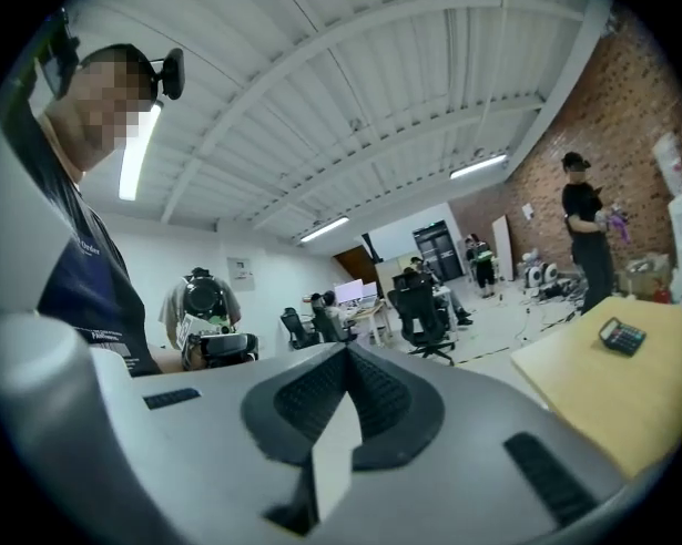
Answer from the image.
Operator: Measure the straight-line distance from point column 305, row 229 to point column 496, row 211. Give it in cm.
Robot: Looks like 548 centimeters.
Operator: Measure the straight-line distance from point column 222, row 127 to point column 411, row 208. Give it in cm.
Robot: Looks like 383 centimeters.
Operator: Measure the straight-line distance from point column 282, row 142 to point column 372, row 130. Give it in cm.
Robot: Looks like 113 centimeters.
